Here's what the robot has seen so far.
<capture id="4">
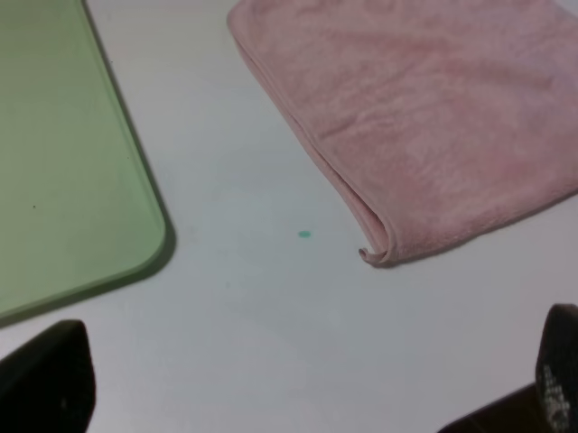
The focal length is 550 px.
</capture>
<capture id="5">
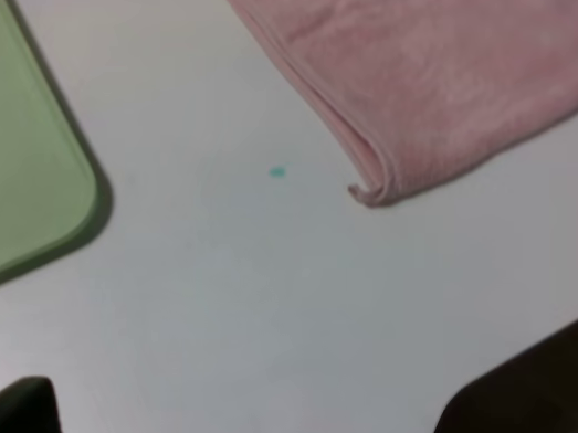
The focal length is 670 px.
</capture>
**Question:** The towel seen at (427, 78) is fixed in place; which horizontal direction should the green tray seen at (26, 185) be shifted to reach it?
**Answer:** Right.

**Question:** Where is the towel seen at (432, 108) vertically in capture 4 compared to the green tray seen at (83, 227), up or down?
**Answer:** Up.

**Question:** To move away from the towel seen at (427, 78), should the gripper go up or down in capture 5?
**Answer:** Down.

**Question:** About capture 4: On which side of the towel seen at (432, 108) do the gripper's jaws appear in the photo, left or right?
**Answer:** Left.

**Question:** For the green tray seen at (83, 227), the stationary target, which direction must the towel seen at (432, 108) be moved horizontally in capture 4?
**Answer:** Left.

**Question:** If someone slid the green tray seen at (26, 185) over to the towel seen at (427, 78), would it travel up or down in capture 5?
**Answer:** Up.

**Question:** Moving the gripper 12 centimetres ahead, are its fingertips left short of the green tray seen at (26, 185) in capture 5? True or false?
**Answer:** True.

